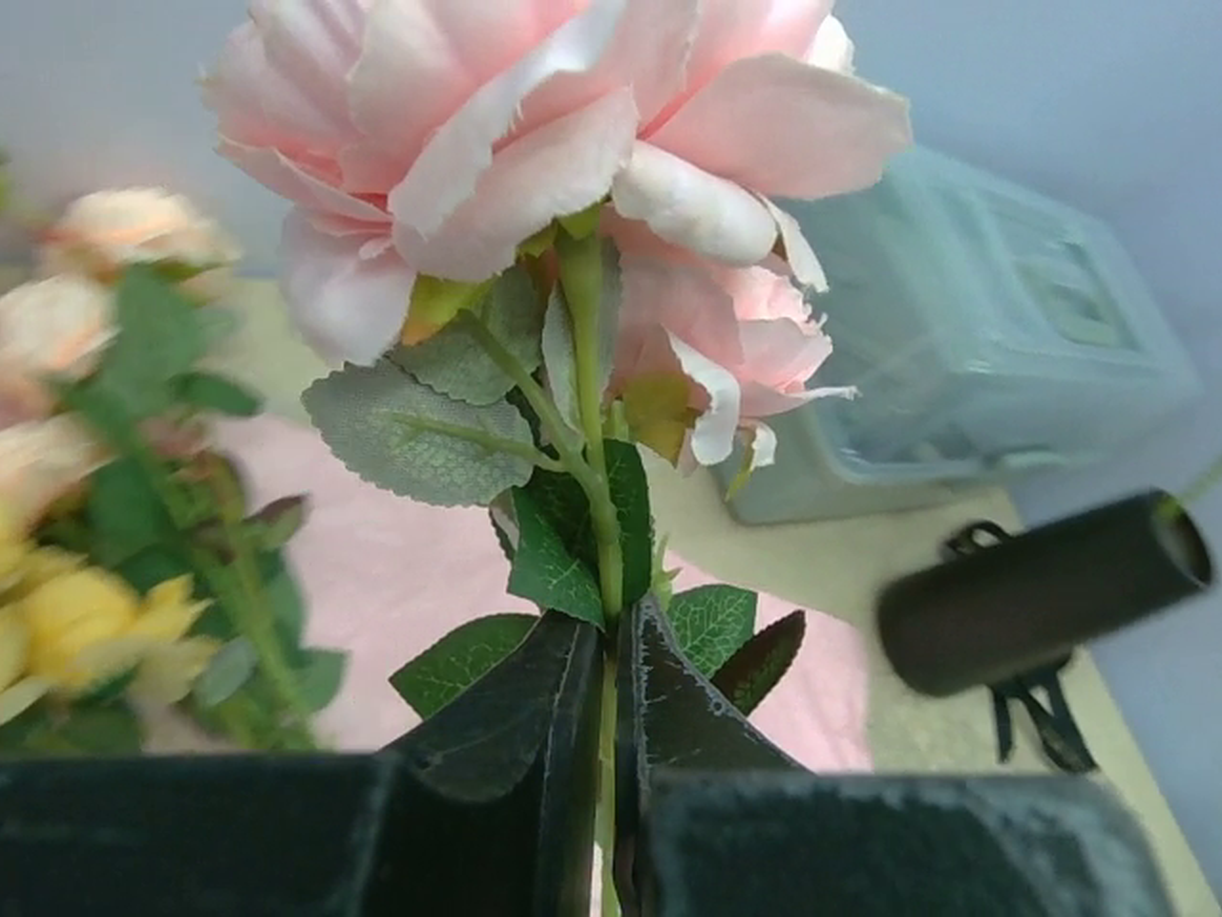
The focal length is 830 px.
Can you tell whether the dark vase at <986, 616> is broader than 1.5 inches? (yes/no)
Yes.
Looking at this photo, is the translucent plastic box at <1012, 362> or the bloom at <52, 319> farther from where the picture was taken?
It would be the translucent plastic box.
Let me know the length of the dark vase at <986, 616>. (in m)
It comes to about 0.222 meters.
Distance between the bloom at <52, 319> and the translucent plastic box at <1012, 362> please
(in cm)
I get 47.9 centimeters.
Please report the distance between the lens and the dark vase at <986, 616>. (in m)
It's about 0.572 meters away.
